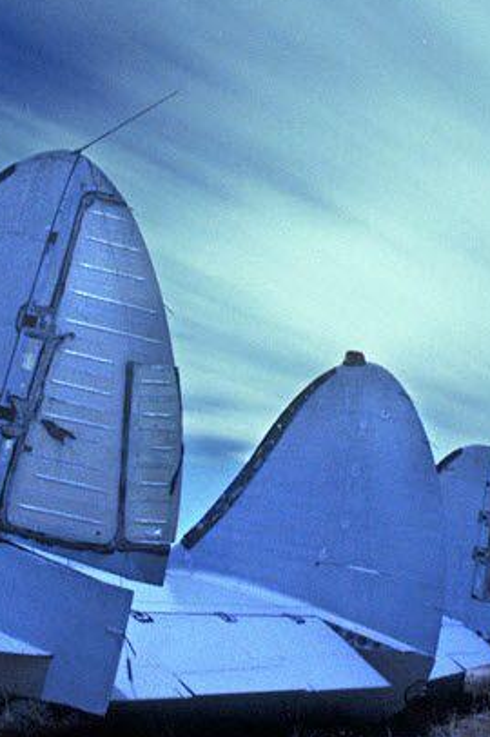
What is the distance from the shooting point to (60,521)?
749 cm

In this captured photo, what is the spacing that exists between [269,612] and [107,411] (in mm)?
4627

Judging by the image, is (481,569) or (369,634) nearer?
(369,634)

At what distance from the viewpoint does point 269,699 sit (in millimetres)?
9341

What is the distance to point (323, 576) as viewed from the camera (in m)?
12.9

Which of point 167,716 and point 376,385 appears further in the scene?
point 376,385

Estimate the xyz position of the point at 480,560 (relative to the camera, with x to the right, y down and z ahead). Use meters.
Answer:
(4.96, 3.94, 20.20)

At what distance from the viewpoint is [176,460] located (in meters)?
8.44

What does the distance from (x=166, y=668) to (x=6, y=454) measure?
2.43m

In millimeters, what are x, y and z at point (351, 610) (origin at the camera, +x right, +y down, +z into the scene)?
(1387, 3131, 12682)

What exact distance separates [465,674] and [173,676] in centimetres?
847

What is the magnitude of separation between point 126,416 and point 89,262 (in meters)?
1.38

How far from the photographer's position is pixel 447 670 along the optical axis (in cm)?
1452

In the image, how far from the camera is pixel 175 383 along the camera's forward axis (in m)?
8.31

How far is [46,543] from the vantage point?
7.37m

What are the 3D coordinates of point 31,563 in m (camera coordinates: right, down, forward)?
(-1.54, 1.36, 6.70)

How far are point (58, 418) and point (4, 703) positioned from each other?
4390mm

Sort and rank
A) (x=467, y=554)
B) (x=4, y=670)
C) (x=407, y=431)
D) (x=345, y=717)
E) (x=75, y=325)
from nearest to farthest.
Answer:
(x=4, y=670) → (x=75, y=325) → (x=345, y=717) → (x=407, y=431) → (x=467, y=554)

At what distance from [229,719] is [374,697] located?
3.11m

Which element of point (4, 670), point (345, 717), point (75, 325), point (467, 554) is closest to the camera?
point (4, 670)

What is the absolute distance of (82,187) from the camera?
7866 millimetres

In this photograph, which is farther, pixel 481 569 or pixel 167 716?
pixel 481 569

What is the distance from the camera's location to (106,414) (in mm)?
7791
